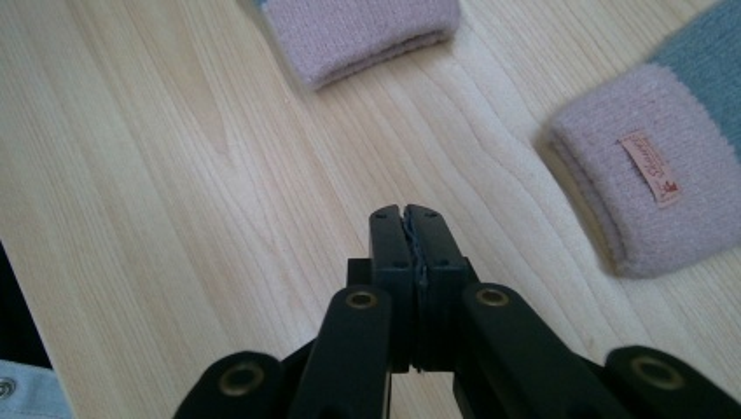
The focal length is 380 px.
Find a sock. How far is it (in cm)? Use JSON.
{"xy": [647, 137], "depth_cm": 16.1}
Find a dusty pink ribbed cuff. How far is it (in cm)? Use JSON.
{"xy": [338, 35], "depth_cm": 17.0}
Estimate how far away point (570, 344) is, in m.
0.161
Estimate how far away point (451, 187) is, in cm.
17.3
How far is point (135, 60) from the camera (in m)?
0.195
